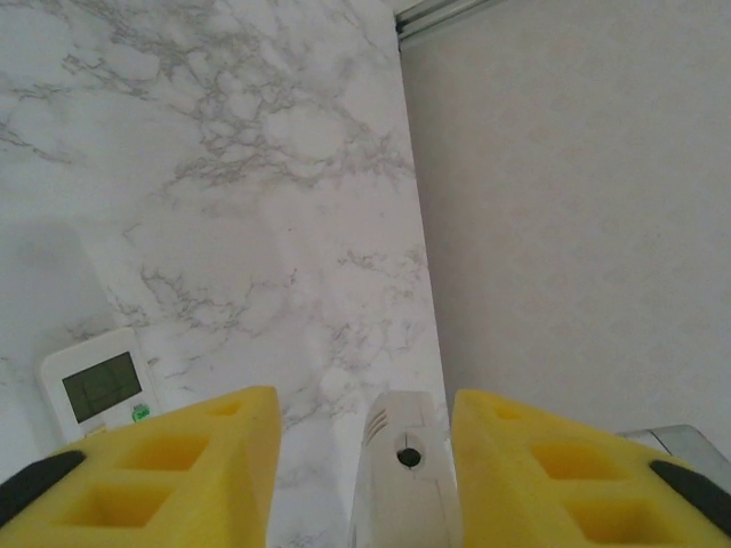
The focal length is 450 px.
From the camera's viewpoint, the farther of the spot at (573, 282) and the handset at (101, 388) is the spot at (573, 282).
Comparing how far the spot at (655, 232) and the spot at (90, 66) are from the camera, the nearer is the spot at (90, 66).
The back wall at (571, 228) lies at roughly 59.0cm from the camera.
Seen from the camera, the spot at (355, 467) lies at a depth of 45.7cm.
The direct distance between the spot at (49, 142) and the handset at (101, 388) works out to 14.7cm.
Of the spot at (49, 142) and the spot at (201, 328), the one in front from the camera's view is the spot at (49, 142).
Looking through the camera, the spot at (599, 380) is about 58.6cm away.
